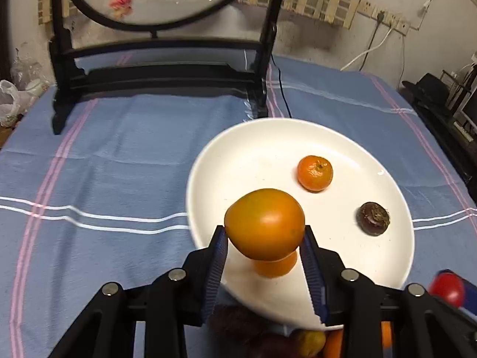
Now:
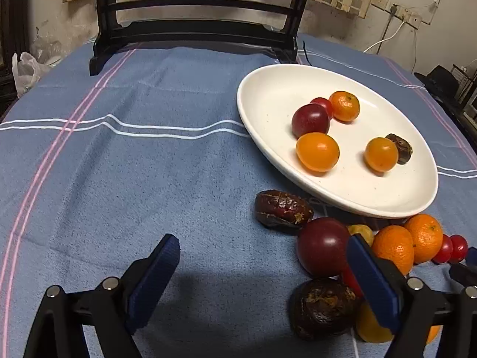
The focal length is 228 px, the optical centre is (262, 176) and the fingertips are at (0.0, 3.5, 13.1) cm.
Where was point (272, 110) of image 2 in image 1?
[232, 192]
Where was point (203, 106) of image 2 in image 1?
[161, 186]
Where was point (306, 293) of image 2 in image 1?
out of view
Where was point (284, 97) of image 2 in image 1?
[250, 165]
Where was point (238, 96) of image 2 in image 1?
[189, 186]
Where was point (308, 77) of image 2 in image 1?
[277, 133]
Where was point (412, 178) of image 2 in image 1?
[386, 251]
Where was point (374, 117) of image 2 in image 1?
[350, 180]
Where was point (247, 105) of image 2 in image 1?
[200, 195]
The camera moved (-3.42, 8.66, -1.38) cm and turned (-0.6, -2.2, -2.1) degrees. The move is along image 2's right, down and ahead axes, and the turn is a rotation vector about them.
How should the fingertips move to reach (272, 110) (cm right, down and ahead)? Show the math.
Same point in image 1: (232, 192)
Lens distortion: small
With the camera's turn undone = (232, 192) rotated by (0.6, 2.2, 2.1) degrees = (240, 189)
Shift in y = 189 − 110 = 79 px
Pixels from centre = 189 − 176 = 13 px
Depth = (focal length × move down − pixels from centre × move ahead) ÷ shift = (228 × 8.66 − 13 × (-1.38)) ÷ 79 = (1974.48 − (-17.94)) ÷ 79 = 1992.42 ÷ 79 = 25.2 cm
Right of the camera ≈ 1.1 cm
Down from the camera ≈ -7.5 cm
From the fingertips = (right, down, depth) − fingertips = (1.1, -7.5, 25.2) − (0.0, 3.5, 13.1) = (1.1, -11.0, 12.1) cm
Would the fingertips close on that exact spot? no
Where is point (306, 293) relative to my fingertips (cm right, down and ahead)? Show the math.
Same point in image 1: out of view, so can't triangulate
Depth ≈ 12.4 cm
Right of the camera ≈ 2.7 cm
Down from the camera ≈ 7.2 cm
From the fingertips = (right, down, depth) − fingertips = (2.7, 7.2, 12.4) − (0.0, 3.5, 13.1) = (2.7, 3.7, -0.7) cm
Would the fingertips close on that exact spot? no
